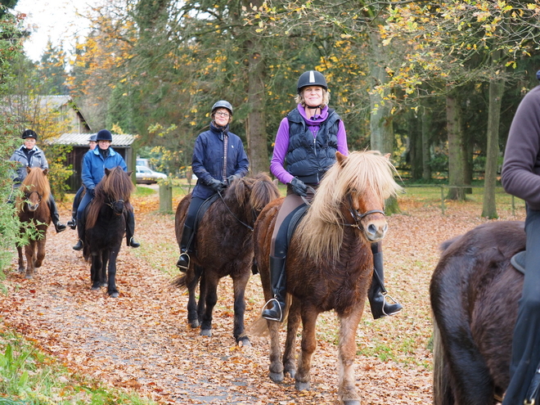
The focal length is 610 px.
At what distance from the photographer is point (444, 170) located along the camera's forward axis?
43.9 meters

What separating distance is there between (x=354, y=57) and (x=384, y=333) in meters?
13.9

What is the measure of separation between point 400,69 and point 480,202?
16.5 m

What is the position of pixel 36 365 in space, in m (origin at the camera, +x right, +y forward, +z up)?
(-2.03, 5.29, -1.41)

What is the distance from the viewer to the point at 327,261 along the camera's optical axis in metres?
5.56

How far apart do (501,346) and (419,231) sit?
16.1 metres

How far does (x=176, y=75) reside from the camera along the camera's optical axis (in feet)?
68.5

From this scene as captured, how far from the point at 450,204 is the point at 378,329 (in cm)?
1909

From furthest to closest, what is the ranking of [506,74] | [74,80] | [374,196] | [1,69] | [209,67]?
[74,80]
[209,67]
[506,74]
[1,69]
[374,196]

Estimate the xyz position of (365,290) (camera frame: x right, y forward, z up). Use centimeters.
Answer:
(88, 564, -82)

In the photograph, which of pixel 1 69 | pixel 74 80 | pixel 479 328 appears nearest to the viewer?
pixel 479 328

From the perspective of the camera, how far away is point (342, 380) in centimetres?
547

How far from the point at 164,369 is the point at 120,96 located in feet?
56.2

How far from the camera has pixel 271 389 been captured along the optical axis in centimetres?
609

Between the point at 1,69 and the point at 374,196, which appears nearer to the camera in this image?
the point at 374,196

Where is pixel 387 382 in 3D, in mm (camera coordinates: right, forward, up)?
(1239, 6426, -1900)

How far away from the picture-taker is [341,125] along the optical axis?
6.39 metres

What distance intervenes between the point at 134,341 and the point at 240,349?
1.36 meters

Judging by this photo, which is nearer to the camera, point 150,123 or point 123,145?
point 150,123

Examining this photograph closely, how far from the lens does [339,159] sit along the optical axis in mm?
5320

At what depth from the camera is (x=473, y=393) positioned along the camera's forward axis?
3551 mm

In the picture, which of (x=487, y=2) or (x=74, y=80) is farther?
(x=74, y=80)

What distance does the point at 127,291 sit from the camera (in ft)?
36.4
